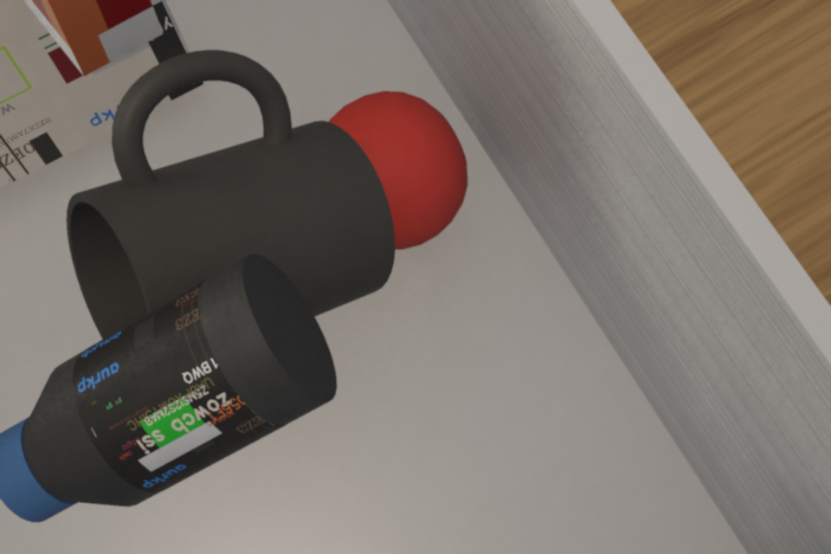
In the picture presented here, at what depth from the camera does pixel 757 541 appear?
1.347 feet

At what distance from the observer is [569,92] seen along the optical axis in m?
0.353

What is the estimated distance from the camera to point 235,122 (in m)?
0.486

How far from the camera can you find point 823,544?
351mm

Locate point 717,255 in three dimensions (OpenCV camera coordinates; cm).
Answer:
(8.6, -0.6, 31.2)

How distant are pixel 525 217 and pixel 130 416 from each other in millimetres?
221

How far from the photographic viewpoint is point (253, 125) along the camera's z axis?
48.5cm

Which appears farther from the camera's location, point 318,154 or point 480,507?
point 480,507

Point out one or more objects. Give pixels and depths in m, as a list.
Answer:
- mug [228,205]: 0.355 m

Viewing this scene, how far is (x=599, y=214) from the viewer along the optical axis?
38.6 cm

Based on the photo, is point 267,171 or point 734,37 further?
point 734,37

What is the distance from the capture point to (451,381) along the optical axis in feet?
1.480

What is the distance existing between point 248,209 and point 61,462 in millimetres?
99

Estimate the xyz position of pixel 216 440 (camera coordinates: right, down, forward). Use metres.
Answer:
(-0.055, 0.045, 0.306)

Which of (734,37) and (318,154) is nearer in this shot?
(318,154)

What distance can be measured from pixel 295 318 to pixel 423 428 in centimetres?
13.8

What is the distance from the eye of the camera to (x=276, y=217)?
361 mm

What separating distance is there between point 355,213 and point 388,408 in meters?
0.105
